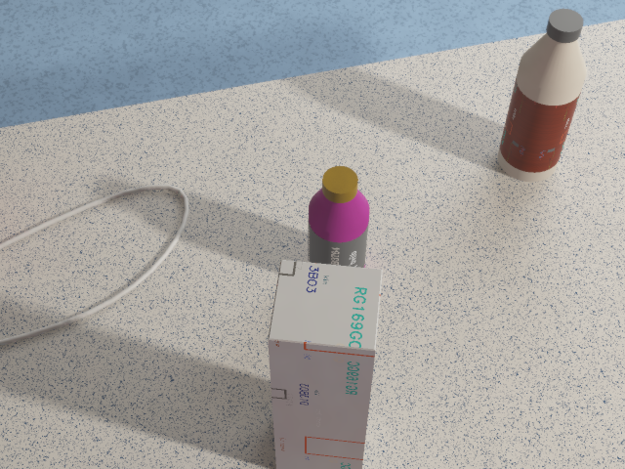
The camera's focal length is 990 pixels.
[INFO] less depth (the box at 322,362 vs the bottle at 544,100): the box
[INFO] depth at the point at 95,258: 37.0 inches
[INFO] the box at 322,362–the bottle at 544,100 distance: 15.0 inches
[INFO] farther object (the point at 510,64 | the point at 574,78): the point at 510,64
[INFO] the point at 183,178 distance from lens: 39.3 inches
